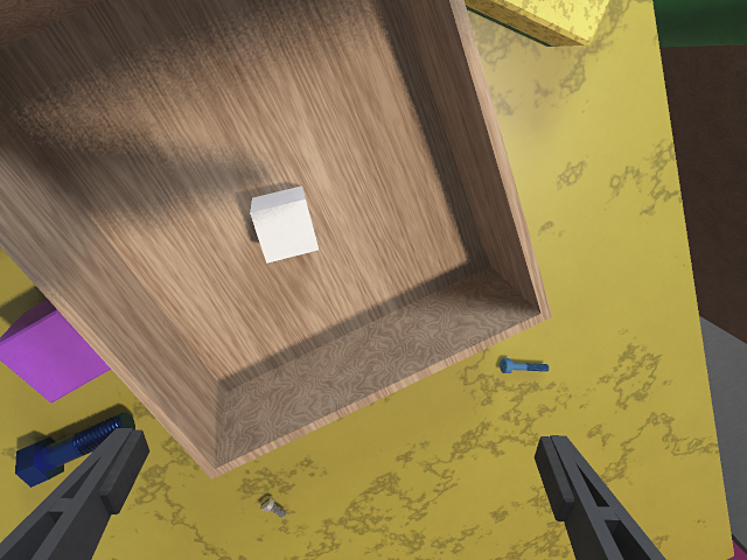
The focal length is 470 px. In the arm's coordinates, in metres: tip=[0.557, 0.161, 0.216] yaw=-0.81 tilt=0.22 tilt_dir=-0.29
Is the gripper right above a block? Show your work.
Block: pixel (284, 224)
Spot straight below the gripper: (302, 221)
Error right in the image: about -0.010 m
Error up in the image: about -0.002 m
Image right, in the arm's axes = (cos(yaw), sin(yaw)) = (cos(-0.81), sin(-0.81)) = (0.689, -0.724)
Image up, in the arm's axes = (-sin(yaw), cos(yaw)) = (0.724, 0.689)
Move = error right * image right + error up * image up = -0.010 * (0.689, -0.724) + (-0.002) * (0.724, 0.689) = (-0.008, 0.006) m
Target = tip + move = (0.557, 0.161) + (-0.008, 0.006) = (0.549, 0.167) m
Length of the move = sqrt((-0.008)^2 + 0.006^2) = 0.010 m
Lined up (within 0.02 m)? 0.010 < 0.02, so yes
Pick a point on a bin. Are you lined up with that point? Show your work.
Bin: pixel (225, 126)
Spot straight below the gripper: (302, 221)
Error right in the image: about -0.037 m
Error up in the image: about 0.045 m
Image right, in the arm's axes = (cos(yaw), sin(yaw)) = (cos(-0.81), sin(-0.81)) = (0.689, -0.724)
Image up, in the arm's axes = (-sin(yaw), cos(yaw)) = (0.724, 0.689)
Move = error right * image right + error up * image up = -0.037 * (0.689, -0.724) + 0.045 * (0.724, 0.689) = (0.007, 0.058) m
Target = tip + move = (0.557, 0.161) + (0.007, 0.058) = (0.564, 0.219) m
Length of the move = sqrt(0.007^2 + 0.058^2) = 0.058 m
Lined up (within 0.02 m)? 0.058 >= 0.02, so no
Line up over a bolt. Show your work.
Bolt: pixel (522, 366)
Spot straight below the gripper: (302, 221)
Error right in the image: about 0.162 m
Error up in the image: about -0.130 m
Image right, in the arm's axes = (cos(yaw), sin(yaw)) = (cos(-0.81), sin(-0.81)) = (0.689, -0.724)
Image up, in the arm's axes = (-sin(yaw), cos(yaw)) = (0.724, 0.689)
Move = error right * image right + error up * image up = 0.162 * (0.689, -0.724) + (-0.130) * (0.724, 0.689) = (0.017, -0.207) m
Target = tip + move = (0.557, 0.161) + (0.017, -0.207) = (0.574, -0.046) m
Length of the move = sqrt(0.017^2 + (-0.207)^2) = 0.208 m
Lined up before moving (within 0.02 m)? 0.208 >= 0.02, so no
